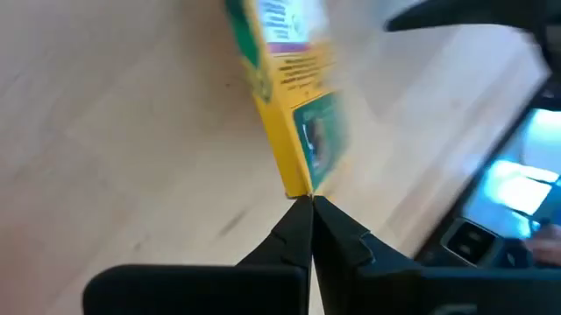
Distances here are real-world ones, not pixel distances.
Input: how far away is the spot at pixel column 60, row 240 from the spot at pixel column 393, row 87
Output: I get 22.1 centimeters.
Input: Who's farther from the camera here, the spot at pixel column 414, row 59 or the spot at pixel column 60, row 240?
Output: That's the spot at pixel column 414, row 59.
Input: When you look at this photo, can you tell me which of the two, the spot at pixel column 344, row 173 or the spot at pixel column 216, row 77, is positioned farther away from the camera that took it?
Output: Looks like the spot at pixel column 344, row 173.
